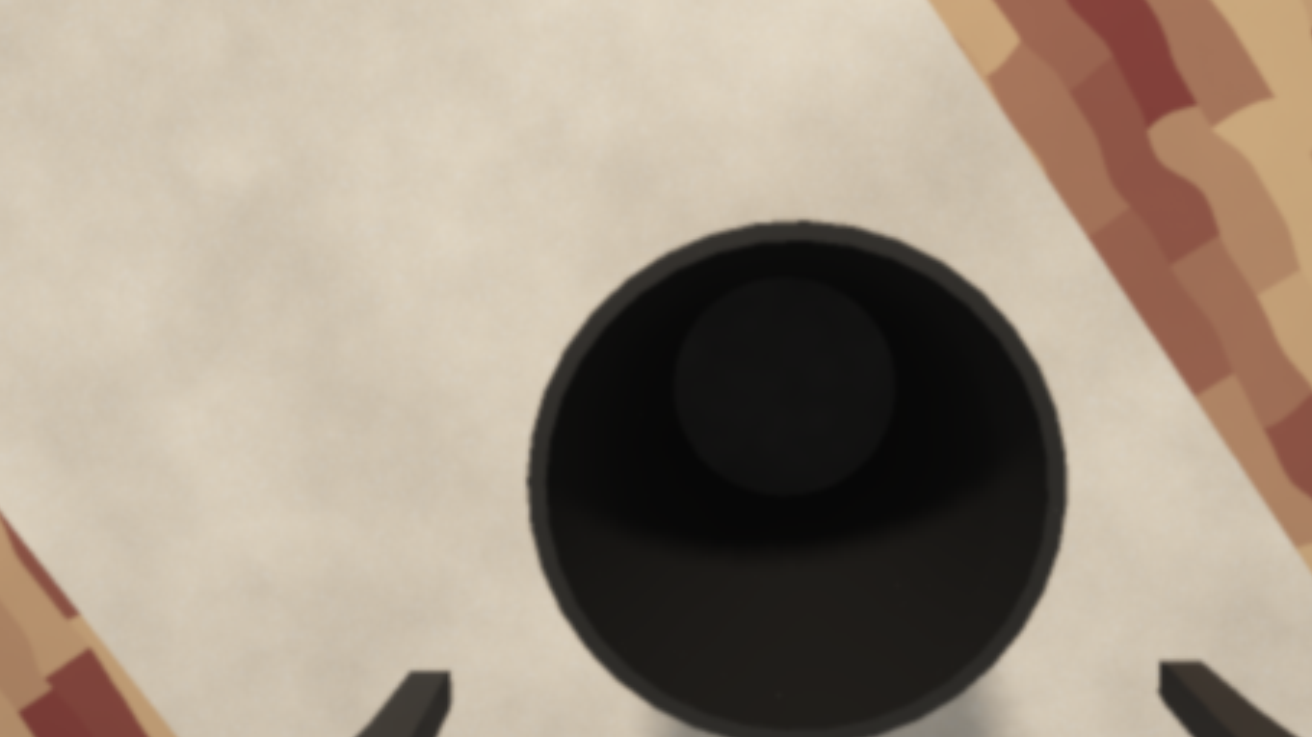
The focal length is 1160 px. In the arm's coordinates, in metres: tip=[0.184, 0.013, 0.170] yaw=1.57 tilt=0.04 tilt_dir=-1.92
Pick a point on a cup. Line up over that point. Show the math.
Cup: at (796, 484)
Going straight down, the gripper lands at: (784, 435)
Error right in the picture ≈ 0.003 m
Error up in the picture ≈ -0.012 m
Picture right, in the arm's axes = (cos(yaw), sin(yaw)) = (cos(1.57), sin(1.57)) = (0.001, 1.000)
Picture up, in the arm's axes = (-sin(yaw), cos(yaw)) = (-1.000, 0.001)
Move = error right * picture right + error up * picture up = 0.003 * (0.001, 1.000) + (-0.012) * (-1.000, 0.001) = (0.012, 0.003) m
Goal = tip + move = (0.184, 0.013) + (0.012, 0.003) = (0.196, 0.016) m
Distance to move = sqrt(0.012^2 + 0.003^2) = 0.012 m
Lined up to begin with (within 0.02 m)? 0.012 < 0.02, so yes
